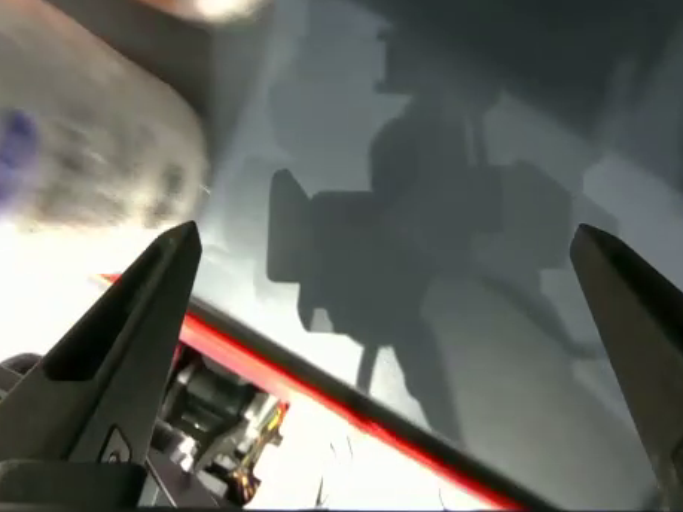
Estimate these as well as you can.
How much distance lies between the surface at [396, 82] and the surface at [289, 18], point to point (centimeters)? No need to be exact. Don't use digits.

five centimetres

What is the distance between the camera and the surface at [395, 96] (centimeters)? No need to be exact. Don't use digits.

twenty centimetres

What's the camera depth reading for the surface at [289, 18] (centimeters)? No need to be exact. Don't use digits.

twenty centimetres

